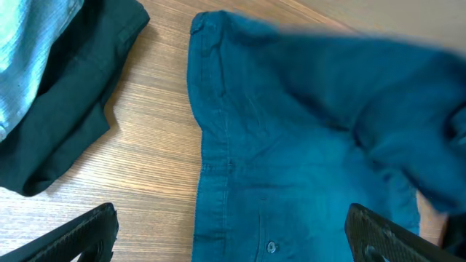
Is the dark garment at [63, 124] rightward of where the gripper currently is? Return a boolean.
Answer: false
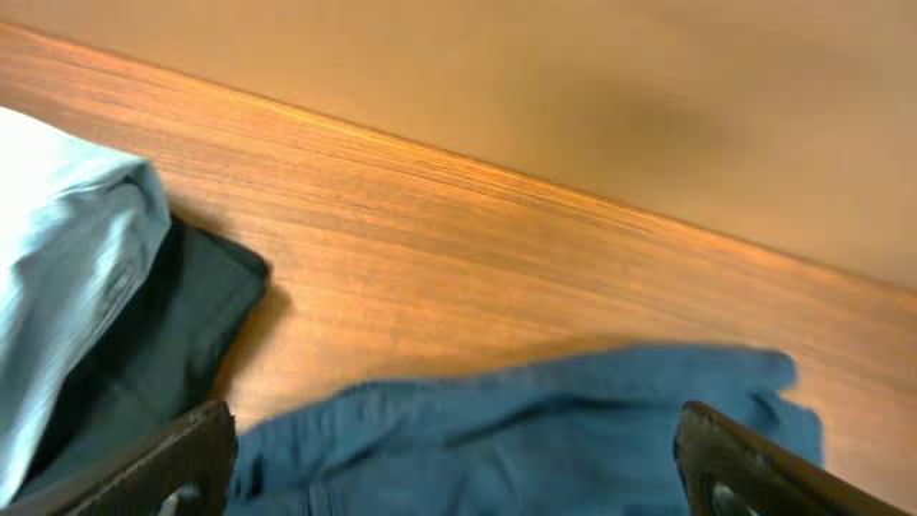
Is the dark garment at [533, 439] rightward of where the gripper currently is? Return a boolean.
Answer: true
